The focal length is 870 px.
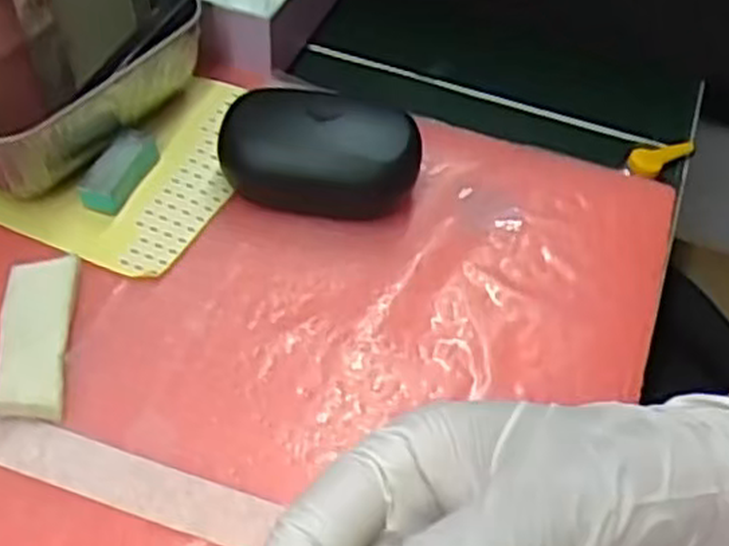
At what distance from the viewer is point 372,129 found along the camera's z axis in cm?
36.4

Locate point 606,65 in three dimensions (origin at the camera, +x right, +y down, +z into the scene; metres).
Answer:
(0.167, -0.144, 0.598)

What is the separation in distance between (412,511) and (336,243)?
0.579 feet

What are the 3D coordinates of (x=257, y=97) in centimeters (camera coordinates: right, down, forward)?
(-4.6, -7.5, 37.2)

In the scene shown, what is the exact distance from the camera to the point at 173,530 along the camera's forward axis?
0.935 ft

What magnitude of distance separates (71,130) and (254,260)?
9.0 cm

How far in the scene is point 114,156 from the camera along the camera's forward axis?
1.201 feet

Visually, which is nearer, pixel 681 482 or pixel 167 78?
pixel 681 482

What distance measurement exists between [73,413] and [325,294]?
105 mm

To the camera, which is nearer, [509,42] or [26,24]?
[26,24]

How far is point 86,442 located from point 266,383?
6.5cm

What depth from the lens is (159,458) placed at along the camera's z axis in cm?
30.1

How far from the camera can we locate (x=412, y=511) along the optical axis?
0.21 metres

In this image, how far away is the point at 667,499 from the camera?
197mm

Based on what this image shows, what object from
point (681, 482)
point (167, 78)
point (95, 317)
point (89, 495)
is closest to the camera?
point (681, 482)

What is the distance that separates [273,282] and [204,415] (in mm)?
65

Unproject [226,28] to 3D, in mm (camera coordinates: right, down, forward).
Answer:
(-67, -119, 424)

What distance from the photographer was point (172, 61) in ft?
1.27

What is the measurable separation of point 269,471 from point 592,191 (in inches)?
8.03

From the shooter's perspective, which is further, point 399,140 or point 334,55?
point 334,55

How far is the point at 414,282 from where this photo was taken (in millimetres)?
357

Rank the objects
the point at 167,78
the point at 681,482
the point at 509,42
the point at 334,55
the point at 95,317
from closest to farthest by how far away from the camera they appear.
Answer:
the point at 681,482
the point at 95,317
the point at 167,78
the point at 334,55
the point at 509,42

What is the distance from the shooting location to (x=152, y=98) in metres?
0.39
